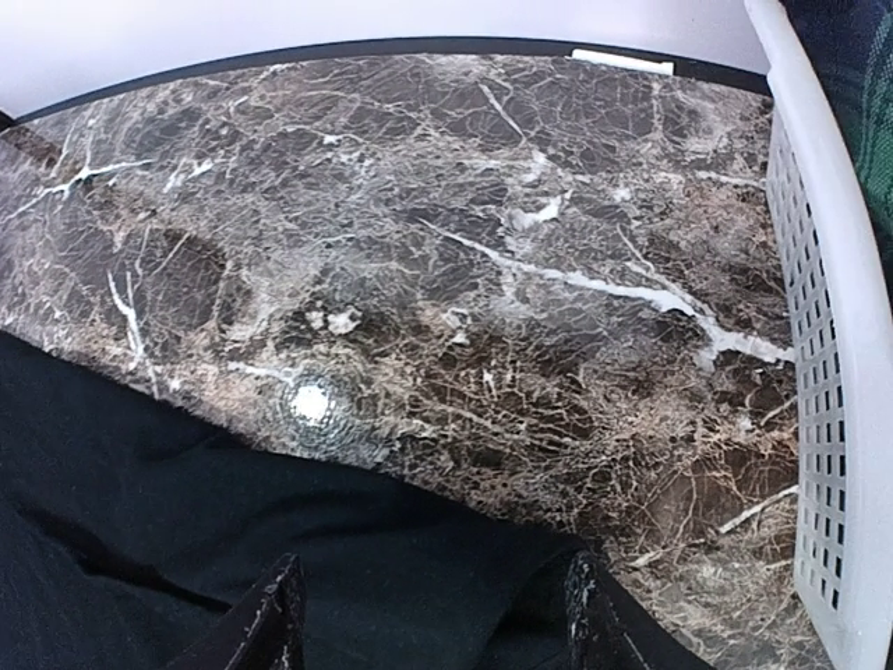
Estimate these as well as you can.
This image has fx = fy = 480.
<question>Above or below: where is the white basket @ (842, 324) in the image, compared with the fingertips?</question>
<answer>The white basket @ (842, 324) appears above the fingertips in the image.</answer>
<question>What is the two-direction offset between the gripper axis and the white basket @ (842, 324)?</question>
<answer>Move the gripper 9.0cm to the right and 5.5cm up.</answer>
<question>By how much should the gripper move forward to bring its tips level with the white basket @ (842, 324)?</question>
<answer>Approximately 1.1cm.</answer>
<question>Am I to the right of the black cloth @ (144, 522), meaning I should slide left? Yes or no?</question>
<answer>Yes.</answer>
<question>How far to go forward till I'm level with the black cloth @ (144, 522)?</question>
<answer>Estimated 8.9cm.</answer>
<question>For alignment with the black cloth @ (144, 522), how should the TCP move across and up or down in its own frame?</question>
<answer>To line the gripper up with the black cloth @ (144, 522) in its own frame, it should move 16.1cm to the left and 9.9cm down.</answer>
